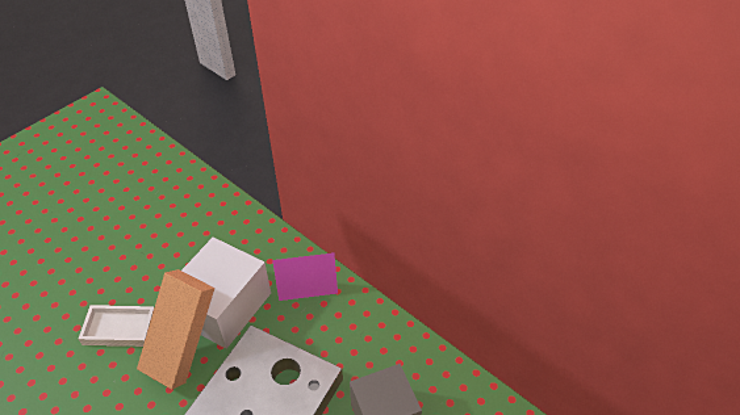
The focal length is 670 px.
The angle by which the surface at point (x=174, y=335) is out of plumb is 41°.
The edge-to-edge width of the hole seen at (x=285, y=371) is 31 mm.
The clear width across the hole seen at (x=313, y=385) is 12 mm.
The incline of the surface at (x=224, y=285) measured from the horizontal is 0°.
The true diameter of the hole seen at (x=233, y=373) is 16 mm.
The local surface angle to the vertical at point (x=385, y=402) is 90°.
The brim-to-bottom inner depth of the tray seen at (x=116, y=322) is 10 mm.
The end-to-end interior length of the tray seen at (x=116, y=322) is 66 mm.
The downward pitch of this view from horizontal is 49°.
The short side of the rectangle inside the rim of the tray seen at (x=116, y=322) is 37 mm.
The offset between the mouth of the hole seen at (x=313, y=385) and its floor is 8 mm.
